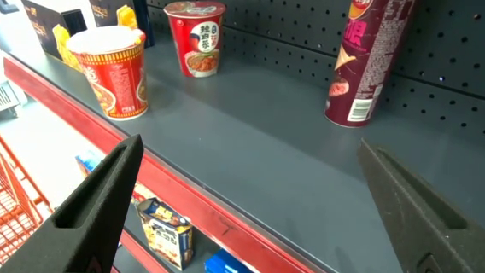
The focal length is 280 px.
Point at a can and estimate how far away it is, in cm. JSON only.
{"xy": [107, 47], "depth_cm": 36.6}
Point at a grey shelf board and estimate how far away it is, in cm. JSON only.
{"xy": [234, 124], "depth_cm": 43.8}
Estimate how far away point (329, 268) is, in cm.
27.4
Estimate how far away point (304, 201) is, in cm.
33.3
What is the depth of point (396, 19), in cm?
34.5
